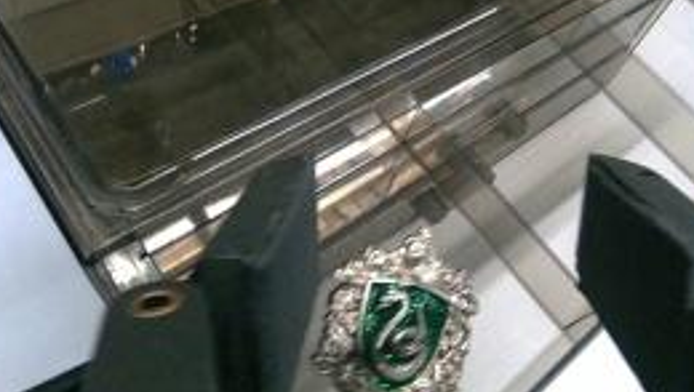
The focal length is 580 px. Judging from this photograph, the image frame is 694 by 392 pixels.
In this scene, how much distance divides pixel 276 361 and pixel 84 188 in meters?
0.06

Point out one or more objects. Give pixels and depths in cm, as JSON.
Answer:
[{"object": "green crest badge", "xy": [396, 321], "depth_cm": 12.2}]

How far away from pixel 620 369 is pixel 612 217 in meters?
0.15

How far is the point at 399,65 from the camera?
0.434 feet

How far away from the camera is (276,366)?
0.08 metres

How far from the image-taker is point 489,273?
0.743 feet

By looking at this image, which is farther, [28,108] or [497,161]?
[497,161]

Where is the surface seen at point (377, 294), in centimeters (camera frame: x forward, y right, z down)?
(12.5, 0.7, 2.1)

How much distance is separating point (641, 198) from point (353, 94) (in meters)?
0.07

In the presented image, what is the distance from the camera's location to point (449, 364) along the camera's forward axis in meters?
0.12

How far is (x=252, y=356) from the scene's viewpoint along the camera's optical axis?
76mm

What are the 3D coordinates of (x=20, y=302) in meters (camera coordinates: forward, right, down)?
(0.201, -0.106, 0.034)

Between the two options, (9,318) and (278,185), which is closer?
(278,185)

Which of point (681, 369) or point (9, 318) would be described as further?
point (9, 318)

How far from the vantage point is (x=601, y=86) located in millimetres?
274

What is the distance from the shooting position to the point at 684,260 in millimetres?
69

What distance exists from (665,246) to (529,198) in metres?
0.18

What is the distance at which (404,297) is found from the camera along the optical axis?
0.407ft
